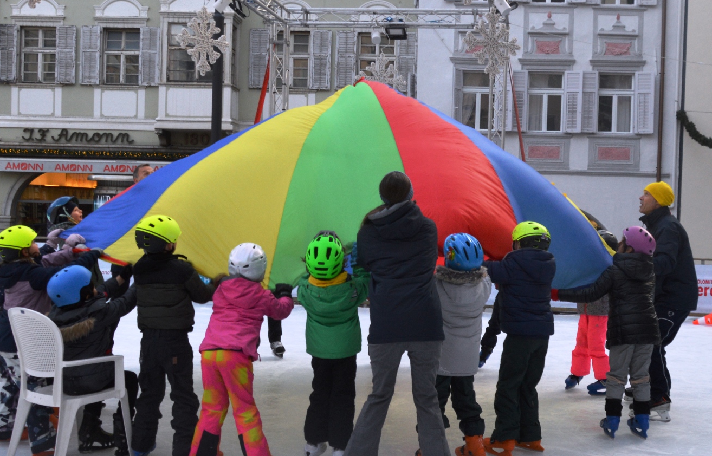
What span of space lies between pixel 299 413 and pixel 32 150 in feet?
48.0

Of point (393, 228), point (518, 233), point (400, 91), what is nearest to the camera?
point (393, 228)

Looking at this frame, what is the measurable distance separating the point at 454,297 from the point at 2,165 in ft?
54.0

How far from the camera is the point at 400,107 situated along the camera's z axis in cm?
666

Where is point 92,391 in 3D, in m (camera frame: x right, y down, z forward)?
(-1.63, 1.01, 5.17)

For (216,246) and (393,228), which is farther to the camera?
(216,246)

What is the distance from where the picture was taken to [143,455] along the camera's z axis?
5.38 meters

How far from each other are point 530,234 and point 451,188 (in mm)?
669

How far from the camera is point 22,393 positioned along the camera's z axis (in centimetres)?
520

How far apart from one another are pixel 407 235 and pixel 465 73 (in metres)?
14.6

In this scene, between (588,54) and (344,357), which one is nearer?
(344,357)

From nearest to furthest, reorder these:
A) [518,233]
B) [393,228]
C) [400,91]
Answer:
1. [393,228]
2. [518,233]
3. [400,91]

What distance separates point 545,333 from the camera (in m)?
5.56

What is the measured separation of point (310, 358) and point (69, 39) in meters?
13.2

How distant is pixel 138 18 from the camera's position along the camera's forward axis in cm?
1901

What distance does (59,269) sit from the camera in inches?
216

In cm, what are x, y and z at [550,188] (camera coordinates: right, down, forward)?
(151, -31, 653)

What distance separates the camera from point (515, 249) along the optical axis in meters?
5.67

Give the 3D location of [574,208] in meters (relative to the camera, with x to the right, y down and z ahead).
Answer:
(1.68, -0.15, 6.45)

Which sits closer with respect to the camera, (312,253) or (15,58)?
(312,253)

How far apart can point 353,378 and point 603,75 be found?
49.5 feet

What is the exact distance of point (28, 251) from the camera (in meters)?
5.62

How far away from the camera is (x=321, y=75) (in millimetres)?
19338
